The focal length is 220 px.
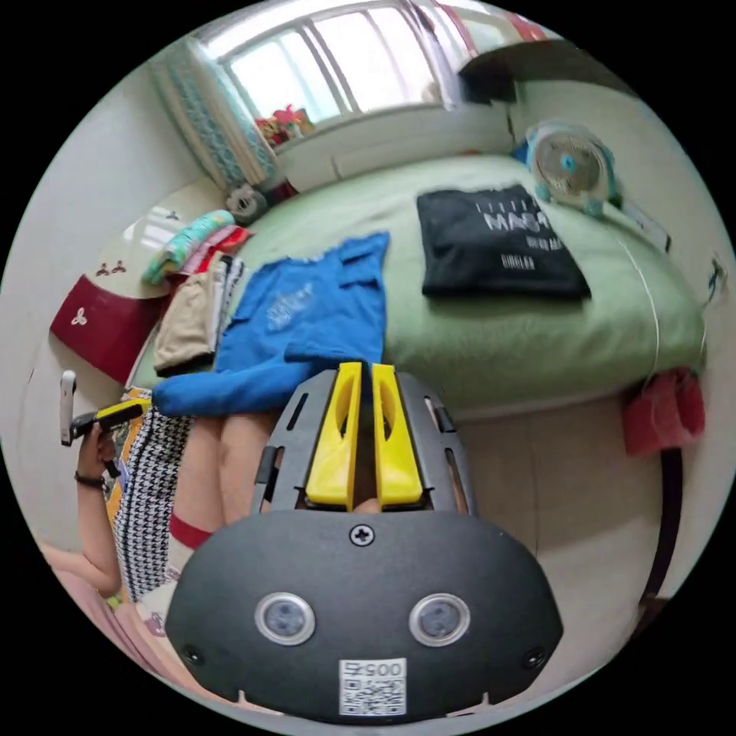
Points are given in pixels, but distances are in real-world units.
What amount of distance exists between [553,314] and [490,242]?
0.445 feet

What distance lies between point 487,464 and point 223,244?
4.492 ft

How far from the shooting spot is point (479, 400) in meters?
0.27

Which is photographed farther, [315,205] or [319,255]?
[315,205]

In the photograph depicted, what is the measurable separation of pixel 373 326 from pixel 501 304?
0.590ft

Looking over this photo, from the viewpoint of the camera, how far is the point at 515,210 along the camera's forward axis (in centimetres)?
27.3

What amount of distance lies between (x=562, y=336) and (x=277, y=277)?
602 mm

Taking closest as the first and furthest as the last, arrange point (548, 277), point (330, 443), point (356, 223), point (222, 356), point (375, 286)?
point (330, 443), point (548, 277), point (375, 286), point (222, 356), point (356, 223)

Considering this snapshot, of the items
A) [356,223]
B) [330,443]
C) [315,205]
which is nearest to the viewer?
[330,443]

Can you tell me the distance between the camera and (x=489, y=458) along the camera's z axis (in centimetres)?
52.8

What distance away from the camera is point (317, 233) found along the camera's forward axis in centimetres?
56.6

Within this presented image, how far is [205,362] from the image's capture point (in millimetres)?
431

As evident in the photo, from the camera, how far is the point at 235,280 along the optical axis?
1.750ft

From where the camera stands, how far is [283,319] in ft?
1.27

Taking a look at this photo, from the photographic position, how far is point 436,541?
0.139ft

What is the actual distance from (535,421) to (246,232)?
146.0cm

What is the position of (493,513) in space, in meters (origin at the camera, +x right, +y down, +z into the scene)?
(0.331, 0.378, 0.454)

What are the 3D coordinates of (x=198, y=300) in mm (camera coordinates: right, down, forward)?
(-485, -206, 464)

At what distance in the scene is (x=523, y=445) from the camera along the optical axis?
0.51 metres

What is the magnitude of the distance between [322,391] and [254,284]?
1.836ft

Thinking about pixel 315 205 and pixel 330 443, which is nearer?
pixel 330 443

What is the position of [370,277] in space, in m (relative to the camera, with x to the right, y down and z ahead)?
(-0.002, -0.169, 0.354)

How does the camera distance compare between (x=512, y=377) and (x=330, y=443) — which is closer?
(x=330, y=443)
